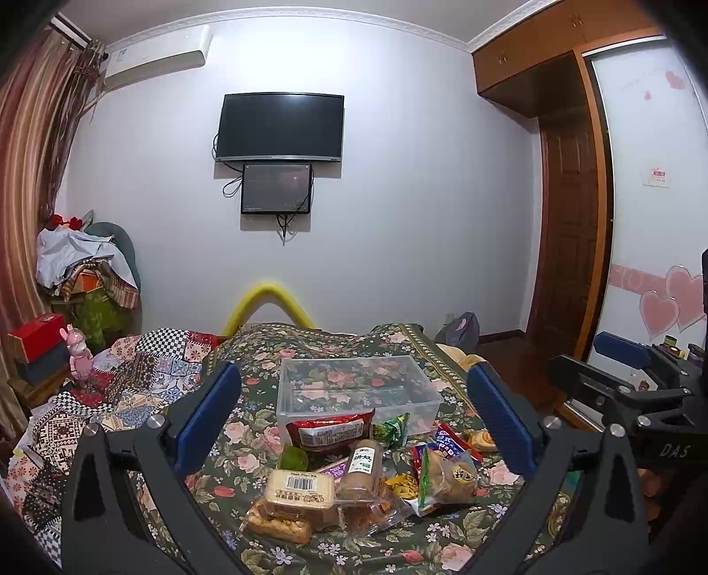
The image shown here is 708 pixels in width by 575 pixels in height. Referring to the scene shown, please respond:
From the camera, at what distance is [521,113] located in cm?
168.0

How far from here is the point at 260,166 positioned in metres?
1.314

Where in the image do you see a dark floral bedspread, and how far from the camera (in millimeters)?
[266, 367], 559 millimeters

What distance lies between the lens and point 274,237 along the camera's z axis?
1.497 metres

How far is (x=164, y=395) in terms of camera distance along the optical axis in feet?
2.298

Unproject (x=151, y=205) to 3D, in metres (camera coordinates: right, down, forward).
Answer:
(-1.233, -0.483, 1.253)

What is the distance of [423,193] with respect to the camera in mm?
1639

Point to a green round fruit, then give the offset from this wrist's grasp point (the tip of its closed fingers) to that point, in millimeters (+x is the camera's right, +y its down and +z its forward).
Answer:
(294,458), offset (-79, 192, 169)

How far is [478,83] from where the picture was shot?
1512 millimetres

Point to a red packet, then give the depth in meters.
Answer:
[330,431], 0.310 meters

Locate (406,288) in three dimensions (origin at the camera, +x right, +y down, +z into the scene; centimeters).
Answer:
(33.8, 1.8, 176.8)

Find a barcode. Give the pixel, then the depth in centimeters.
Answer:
[300, 483], 23.3 centimeters

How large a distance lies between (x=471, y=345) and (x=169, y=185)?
2.117 meters

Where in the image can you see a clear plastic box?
[359,389]

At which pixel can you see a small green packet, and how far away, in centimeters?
[392,429], 35.3 centimeters

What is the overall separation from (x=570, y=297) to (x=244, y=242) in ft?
7.506

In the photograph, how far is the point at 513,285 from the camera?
79.40 inches

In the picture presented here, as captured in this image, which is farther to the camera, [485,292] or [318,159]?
[485,292]

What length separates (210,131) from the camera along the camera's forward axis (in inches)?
49.09

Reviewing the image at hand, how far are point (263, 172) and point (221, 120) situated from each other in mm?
431

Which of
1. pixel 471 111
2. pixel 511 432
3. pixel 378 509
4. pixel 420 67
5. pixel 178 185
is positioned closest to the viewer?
pixel 511 432

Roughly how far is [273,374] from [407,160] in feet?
4.929

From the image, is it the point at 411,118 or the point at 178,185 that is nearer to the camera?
the point at 178,185
